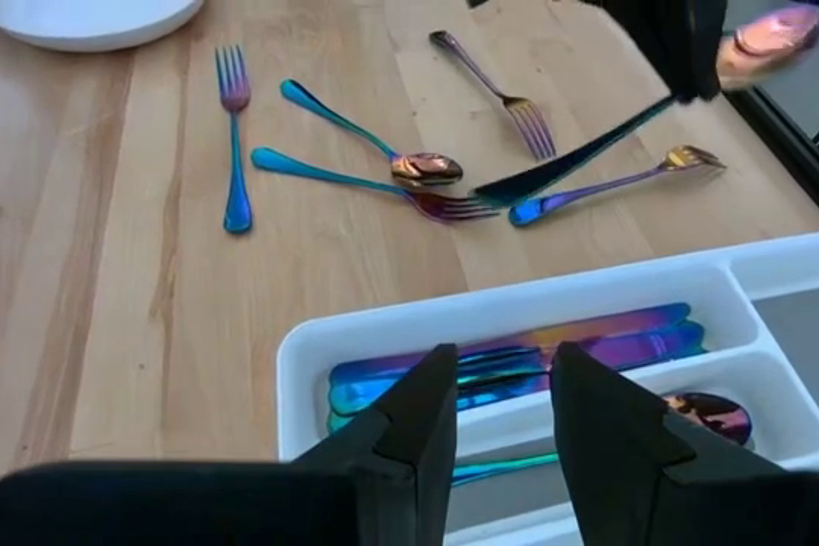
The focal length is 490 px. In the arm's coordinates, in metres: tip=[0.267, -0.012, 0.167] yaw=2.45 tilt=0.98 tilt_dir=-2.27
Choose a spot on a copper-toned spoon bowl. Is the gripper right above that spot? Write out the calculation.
Copper-toned spoon bowl: pixel (710, 413)
Spot straight below the gripper: (475, 510)
Offset right in the image: about 0.126 m
Offset up in the image: about 0.044 m
Image right, in the arm's axes = (cos(yaw), sin(yaw)) = (cos(2.45), sin(2.45)) = (-0.770, 0.638)
Image up, in the arm's axes = (-sin(yaw), cos(yaw)) = (-0.638, -0.770)
Move = offset right * image right + offset up * image up = 0.126 * (-0.770, 0.638) + 0.044 * (-0.638, -0.770) = (-0.125, 0.047) m
Target = tip + move = (0.267, -0.012) + (-0.125, 0.047) = (0.142, 0.035) m
Length of the move = sqrt((-0.125)^2 + 0.047^2) = 0.134 m
Lined up (within 0.02 m)? 0.134 >= 0.02, so no
